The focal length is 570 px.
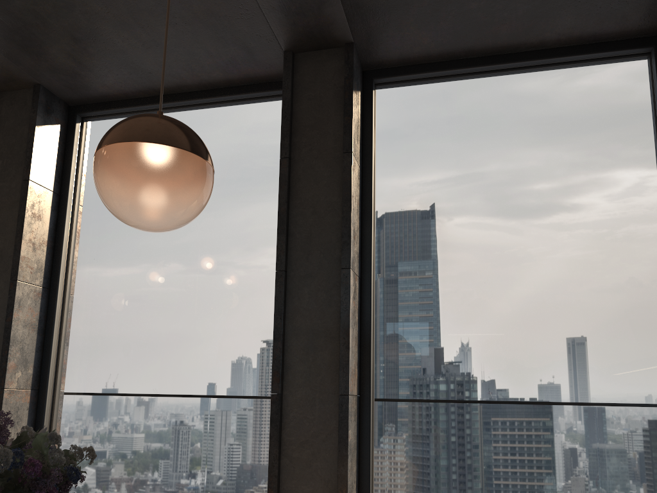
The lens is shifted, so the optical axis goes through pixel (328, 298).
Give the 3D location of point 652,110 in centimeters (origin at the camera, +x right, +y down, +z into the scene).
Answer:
(161, -93, 281)

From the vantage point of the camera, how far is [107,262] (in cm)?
341

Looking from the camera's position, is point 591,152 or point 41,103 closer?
point 591,152

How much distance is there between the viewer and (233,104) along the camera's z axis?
3.39m

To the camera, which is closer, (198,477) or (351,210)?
(351,210)

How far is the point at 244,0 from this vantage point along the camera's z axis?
8.69ft

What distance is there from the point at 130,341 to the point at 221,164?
1163 millimetres

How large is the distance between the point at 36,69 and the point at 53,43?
12.9 inches

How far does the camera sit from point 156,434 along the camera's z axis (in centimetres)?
314

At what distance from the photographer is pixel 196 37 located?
293 centimetres

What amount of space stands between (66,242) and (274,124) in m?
1.48

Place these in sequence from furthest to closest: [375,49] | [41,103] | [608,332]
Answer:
[41,103]
[375,49]
[608,332]

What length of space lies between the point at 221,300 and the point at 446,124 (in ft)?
5.13

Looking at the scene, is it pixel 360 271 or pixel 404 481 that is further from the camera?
pixel 360 271

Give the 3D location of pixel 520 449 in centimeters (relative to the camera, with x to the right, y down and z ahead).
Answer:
(91, 71, 268)

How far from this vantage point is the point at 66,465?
75 centimetres

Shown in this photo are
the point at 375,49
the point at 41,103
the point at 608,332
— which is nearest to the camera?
the point at 608,332

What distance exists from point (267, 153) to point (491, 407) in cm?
186

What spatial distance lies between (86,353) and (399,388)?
1.85 meters

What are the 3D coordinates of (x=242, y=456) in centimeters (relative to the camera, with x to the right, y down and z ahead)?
(-46, 84, 300)

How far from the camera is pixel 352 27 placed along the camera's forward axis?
282 centimetres

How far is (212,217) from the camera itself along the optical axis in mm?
3292

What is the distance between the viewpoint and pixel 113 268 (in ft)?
11.1
